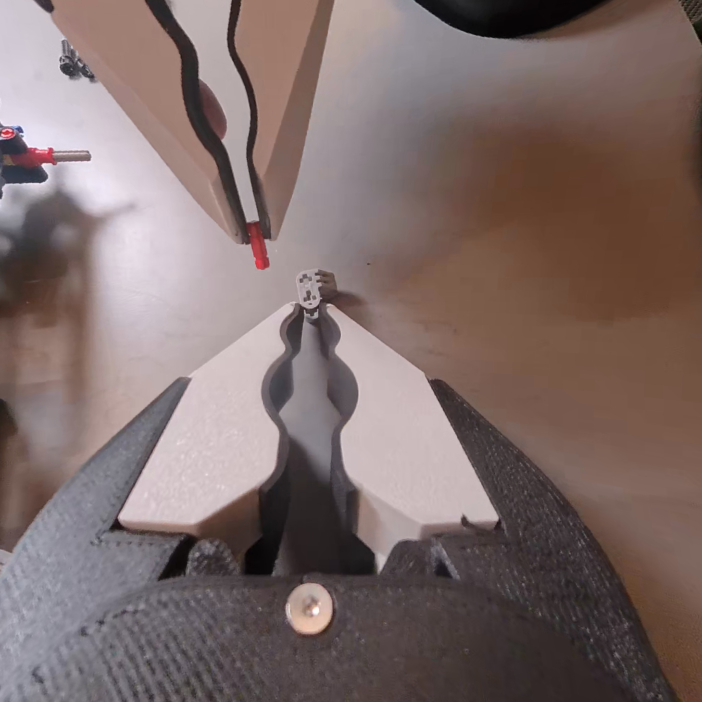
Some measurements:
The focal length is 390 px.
The spot at pixel <500, 108> sits 18.6 cm from the camera.
The estimated distance from the spot at pixel <657, 295> to the spot at pixel <468, 458> is 12.8 cm.
The camera depth at the spot at pixel <557, 373> is 15.1 cm.
The estimated depth of the spot at pixel <657, 295> from the camera is 15.9 cm.
Seen from the camera, of the spot at pixel <669, 109> and the spot at pixel <468, 458> the further one is the spot at pixel <669, 109>.
